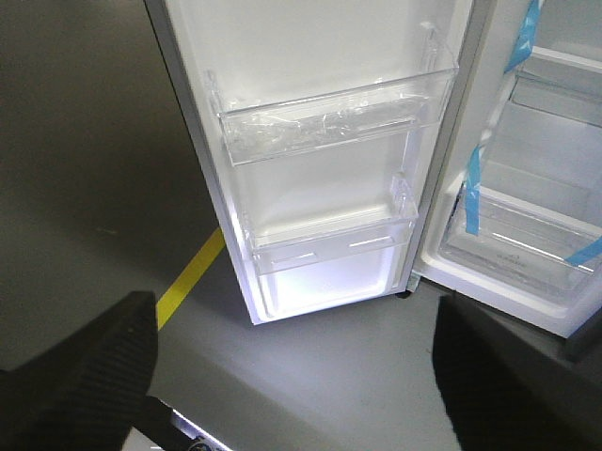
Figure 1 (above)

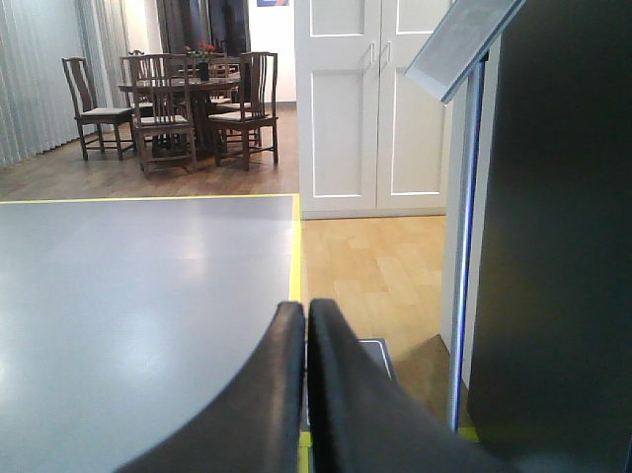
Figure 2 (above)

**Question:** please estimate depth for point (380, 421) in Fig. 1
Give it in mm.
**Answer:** 1024 mm or so.

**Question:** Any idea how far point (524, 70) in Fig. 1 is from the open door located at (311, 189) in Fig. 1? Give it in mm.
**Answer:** Approximately 410 mm.

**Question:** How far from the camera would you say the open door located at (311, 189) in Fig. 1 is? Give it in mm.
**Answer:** Roughly 752 mm.

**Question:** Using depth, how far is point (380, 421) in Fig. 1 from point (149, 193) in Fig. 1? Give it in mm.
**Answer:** Around 918 mm, point to point.

